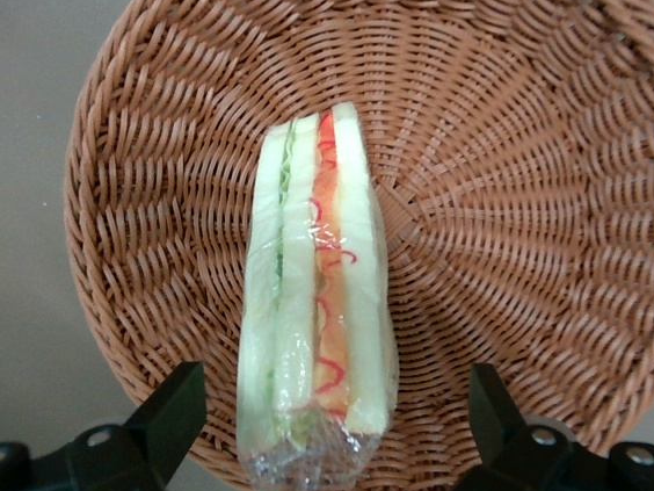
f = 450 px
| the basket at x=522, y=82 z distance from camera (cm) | 23 |
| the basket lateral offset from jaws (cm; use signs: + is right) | 9 |
